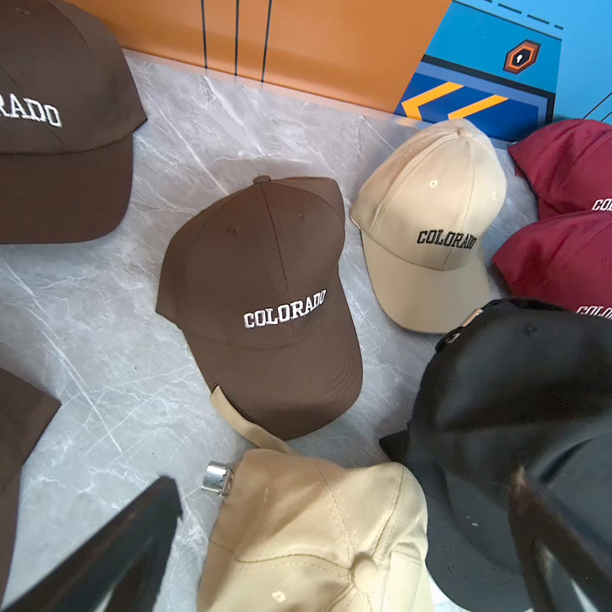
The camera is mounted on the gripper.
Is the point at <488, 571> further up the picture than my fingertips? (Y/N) N.
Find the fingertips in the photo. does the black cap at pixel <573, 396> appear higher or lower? Higher.
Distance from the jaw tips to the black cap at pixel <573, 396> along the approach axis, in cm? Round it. 9 cm.
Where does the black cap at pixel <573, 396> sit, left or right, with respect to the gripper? Right.
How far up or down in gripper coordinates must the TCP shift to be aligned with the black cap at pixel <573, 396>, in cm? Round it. 5 cm down.
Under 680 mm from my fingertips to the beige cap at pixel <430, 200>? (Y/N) Y.
